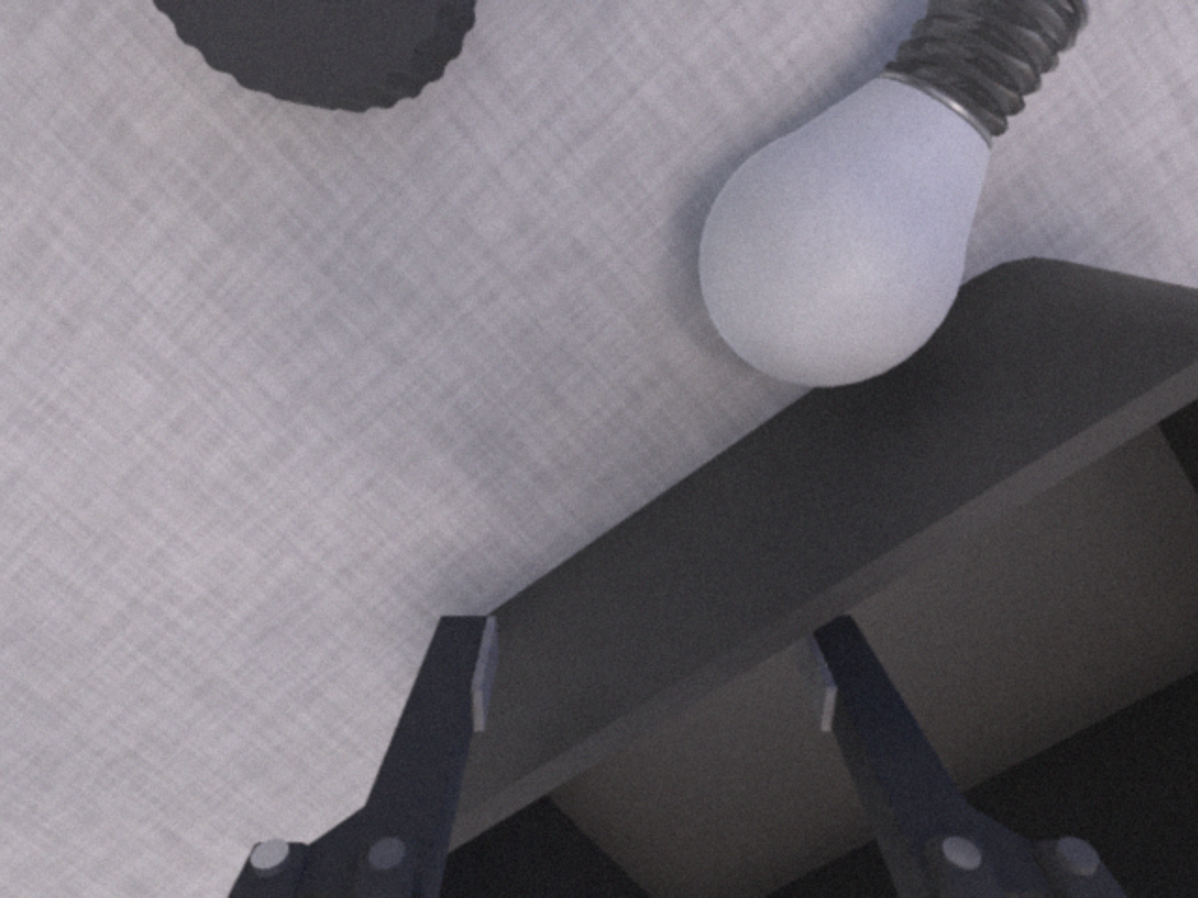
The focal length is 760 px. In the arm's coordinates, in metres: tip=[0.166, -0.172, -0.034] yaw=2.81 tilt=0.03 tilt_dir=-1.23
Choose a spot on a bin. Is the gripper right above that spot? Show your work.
Bin: at (970, 638)
Where the gripper would land: (638, 526)
Offset right in the picture ≈ 0.091 m
Offset up in the picture ≈ -0.031 m
Picture right, in the arm's axes = (cos(yaw), sin(yaw)) = (cos(2.81), sin(2.81)) = (-0.946, 0.326)
Picture up, in the arm's axes = (-sin(yaw), cos(yaw)) = (-0.326, -0.946)
Move = offset right × picture right + offset up × picture up = 0.091 × (-0.946, 0.326) + (-0.031) × (-0.326, -0.946) = (-0.076, 0.059) m
New position = tip + move = (0.166, -0.172) + (-0.076, 0.059) = (0.090, -0.113) m
Distance to move = √((-0.076)² + 0.059²) = 0.096 m
Lined up (within 0.02 m)? 0.096 ≥ 0.02, so no
